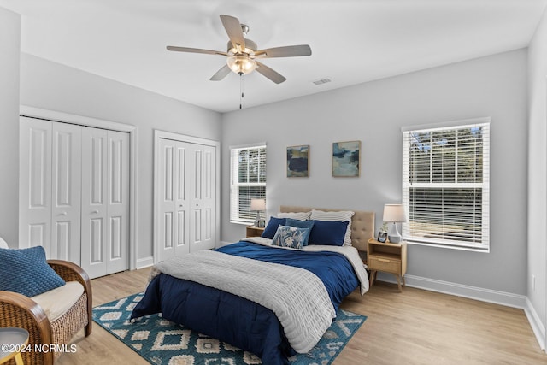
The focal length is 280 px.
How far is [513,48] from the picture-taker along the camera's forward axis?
3.14 metres

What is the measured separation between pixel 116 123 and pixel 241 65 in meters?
2.53

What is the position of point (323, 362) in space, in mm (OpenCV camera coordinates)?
(381, 1368, 2156)

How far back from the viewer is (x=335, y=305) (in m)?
2.69

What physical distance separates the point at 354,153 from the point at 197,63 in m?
2.50

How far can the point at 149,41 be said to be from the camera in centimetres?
301

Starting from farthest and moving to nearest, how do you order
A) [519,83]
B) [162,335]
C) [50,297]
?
[519,83], [162,335], [50,297]

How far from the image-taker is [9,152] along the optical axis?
8.53 feet

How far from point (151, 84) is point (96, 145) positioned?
1208mm

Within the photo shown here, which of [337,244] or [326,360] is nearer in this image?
[326,360]

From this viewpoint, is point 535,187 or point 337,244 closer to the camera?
point 535,187

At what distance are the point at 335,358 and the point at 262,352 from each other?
596mm

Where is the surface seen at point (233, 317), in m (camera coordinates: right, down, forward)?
(-0.31, 1.06, 2.21)

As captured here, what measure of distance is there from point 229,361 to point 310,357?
24.8 inches

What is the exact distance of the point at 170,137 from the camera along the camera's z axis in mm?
4898

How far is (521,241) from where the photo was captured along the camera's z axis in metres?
3.12

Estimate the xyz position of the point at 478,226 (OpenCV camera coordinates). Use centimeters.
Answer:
(243, 52, 336)

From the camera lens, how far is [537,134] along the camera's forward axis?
271 cm

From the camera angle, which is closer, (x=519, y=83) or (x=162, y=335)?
(x=162, y=335)

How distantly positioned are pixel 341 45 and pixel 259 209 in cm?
292

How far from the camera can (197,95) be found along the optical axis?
4.77 meters

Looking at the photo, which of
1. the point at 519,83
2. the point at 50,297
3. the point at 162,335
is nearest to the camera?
the point at 50,297

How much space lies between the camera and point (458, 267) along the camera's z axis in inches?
136
